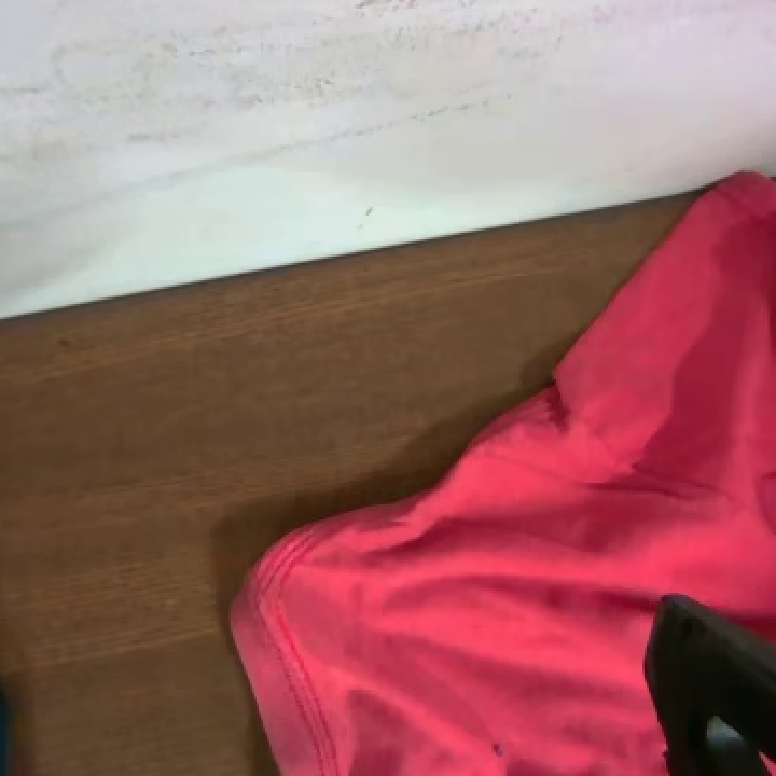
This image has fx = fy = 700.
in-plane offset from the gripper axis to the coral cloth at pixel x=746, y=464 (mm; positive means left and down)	[-176, 80]
